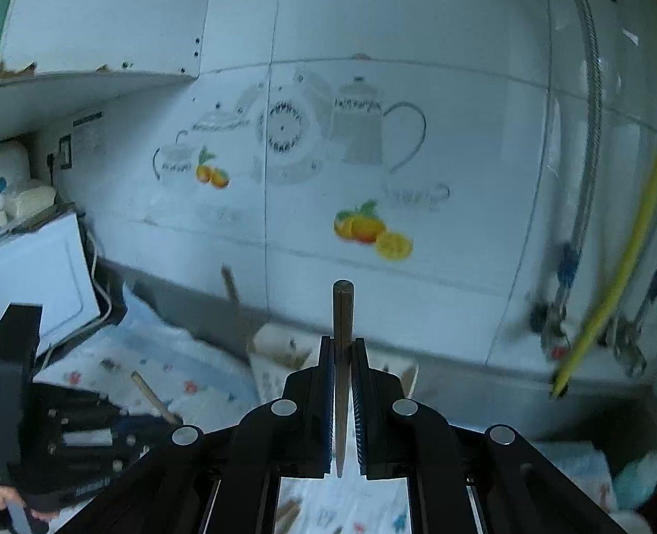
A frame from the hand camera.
Q: What's the as-the-crow-flies distance from point 292,347 to point 258,250?
Options: 14.5cm | 7.3cm | 3.7cm
A: 14.5cm
Q: point 525,175 vs point 266,164, which is further away
Options: point 266,164 | point 525,175
A: point 266,164
Q: Is point 292,347 at a shallower depth than point 443,435?
Options: Yes | No
A: No
Q: Which is more close to camera, point 439,305 or point 228,403?
Options: point 439,305 | point 228,403
A: point 439,305
Q: Find the real distance, not the image one, between point 439,305 and point 228,403.
Options: 34.0cm | 54.9cm
A: 34.0cm
Q: What's the depth to point 258,250?
Options: 96.0cm | 20.7cm | 44.6cm
A: 44.6cm
